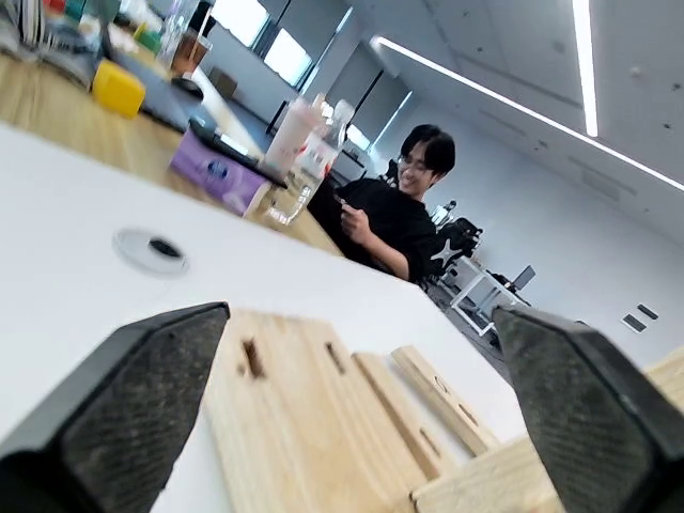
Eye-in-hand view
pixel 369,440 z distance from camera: 237 millimeters.
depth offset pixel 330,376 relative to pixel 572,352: 205 millimeters.
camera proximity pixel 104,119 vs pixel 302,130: Pixel 104,119.
